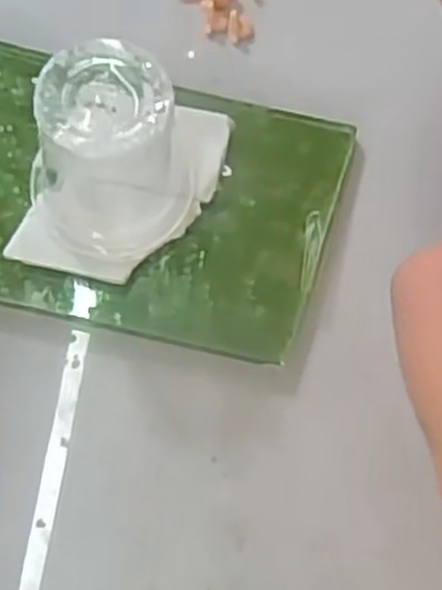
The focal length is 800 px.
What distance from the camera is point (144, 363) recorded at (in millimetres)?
188

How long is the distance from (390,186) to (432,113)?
2.2 cm

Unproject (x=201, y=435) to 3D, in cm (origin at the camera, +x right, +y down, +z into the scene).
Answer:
(-0.5, 3.3, 18.4)

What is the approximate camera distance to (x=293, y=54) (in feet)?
0.719

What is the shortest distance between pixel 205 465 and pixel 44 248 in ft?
0.207

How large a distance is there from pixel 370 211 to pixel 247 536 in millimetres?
84

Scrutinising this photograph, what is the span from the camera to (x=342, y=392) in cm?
18.8

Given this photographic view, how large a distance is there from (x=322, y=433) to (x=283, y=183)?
0.200 ft

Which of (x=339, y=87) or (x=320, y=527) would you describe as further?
(x=339, y=87)

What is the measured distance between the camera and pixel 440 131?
0.209 meters

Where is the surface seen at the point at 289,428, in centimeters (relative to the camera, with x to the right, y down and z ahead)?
(1.6, 3.1, 18.5)

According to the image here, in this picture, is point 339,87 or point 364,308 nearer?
point 364,308

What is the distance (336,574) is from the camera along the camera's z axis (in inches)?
6.92

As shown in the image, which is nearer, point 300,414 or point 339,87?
point 300,414

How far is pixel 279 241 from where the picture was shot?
0.195 metres

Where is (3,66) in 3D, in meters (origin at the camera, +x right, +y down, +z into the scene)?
(-0.056, -0.058, 0.206)

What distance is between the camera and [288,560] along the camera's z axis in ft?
0.576

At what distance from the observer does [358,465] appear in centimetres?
18.2

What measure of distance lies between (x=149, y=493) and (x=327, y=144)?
0.313ft

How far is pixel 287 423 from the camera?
186 millimetres

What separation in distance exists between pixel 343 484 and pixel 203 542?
34mm
